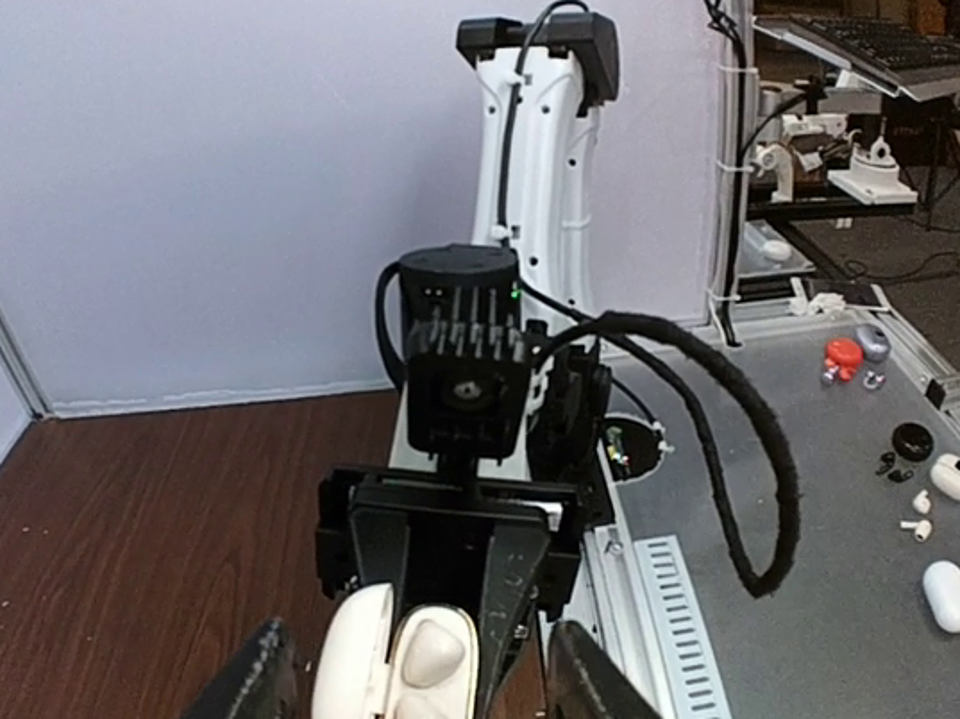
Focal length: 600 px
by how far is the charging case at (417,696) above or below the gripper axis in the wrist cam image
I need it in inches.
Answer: Down 2.1 inches
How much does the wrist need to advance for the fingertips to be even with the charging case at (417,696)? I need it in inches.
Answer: 0.9 inches
